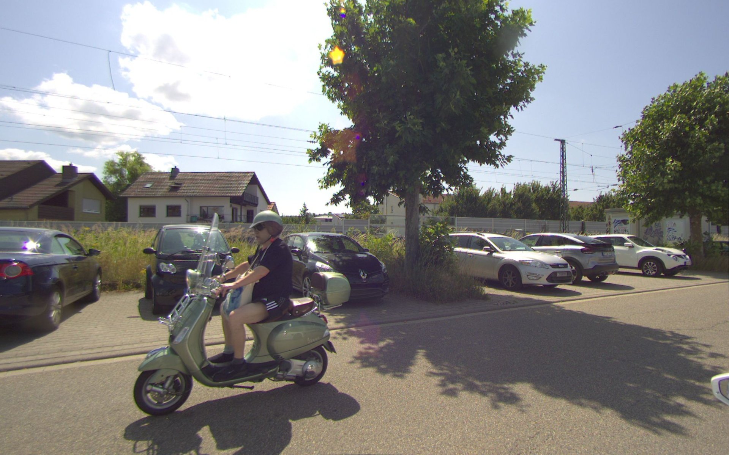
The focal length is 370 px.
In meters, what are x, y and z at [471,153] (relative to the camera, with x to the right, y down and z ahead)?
(2.37, -1.68, 8.53)

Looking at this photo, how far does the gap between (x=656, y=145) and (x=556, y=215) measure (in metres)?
33.8

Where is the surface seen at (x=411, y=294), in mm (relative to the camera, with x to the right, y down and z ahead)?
(990, 1390, 8367)

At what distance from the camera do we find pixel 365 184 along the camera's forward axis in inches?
388

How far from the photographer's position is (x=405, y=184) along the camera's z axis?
8098mm

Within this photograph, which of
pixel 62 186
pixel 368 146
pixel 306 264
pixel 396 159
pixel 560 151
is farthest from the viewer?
pixel 560 151

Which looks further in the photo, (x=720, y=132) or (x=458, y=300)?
(x=720, y=132)

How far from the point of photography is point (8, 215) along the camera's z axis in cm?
2906

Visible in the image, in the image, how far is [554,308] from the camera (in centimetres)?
756

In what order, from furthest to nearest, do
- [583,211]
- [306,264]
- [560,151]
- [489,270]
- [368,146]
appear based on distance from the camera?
1. [583,211]
2. [560,151]
3. [489,270]
4. [368,146]
5. [306,264]

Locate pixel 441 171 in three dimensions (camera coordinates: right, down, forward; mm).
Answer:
(1801, -1370, 9153)

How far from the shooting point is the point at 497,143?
325 inches

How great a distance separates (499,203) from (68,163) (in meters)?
45.2

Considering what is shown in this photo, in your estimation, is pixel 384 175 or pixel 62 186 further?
pixel 62 186

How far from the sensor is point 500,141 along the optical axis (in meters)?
8.17

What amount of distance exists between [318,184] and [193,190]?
36.6 m

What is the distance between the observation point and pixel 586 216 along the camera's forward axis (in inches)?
2318

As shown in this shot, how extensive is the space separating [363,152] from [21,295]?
6.96 metres

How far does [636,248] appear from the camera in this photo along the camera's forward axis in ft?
47.9

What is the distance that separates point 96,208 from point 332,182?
36762 millimetres

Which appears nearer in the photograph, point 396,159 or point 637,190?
point 396,159

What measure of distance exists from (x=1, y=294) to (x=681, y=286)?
14918 millimetres

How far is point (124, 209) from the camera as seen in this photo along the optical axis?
158ft
